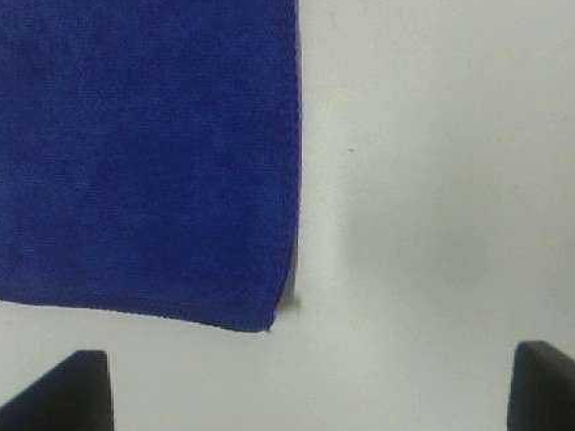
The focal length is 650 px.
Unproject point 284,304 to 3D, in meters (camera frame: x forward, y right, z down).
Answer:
(0.215, -0.001, 0.030)

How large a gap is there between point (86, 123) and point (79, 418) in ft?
0.460

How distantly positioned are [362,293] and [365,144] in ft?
0.155

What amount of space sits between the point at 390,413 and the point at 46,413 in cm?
13.9

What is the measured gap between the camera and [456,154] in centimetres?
19.2

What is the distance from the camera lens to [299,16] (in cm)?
20.1

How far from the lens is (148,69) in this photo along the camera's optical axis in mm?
214

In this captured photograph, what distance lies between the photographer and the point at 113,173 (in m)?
0.224

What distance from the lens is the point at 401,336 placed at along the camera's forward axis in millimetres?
205

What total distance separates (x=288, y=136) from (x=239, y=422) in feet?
0.329

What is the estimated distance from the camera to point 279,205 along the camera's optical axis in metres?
0.209

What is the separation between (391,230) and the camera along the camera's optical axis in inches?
7.93

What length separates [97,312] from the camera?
23.7cm

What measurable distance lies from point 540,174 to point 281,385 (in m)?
0.107

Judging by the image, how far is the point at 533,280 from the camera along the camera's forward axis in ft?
0.627

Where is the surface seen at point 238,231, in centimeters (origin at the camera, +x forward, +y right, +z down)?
(21.3, -1.6, 0.5)

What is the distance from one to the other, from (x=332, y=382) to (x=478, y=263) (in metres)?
0.062

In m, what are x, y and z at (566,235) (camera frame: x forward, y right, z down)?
(0.187, 0.080, 0.006)
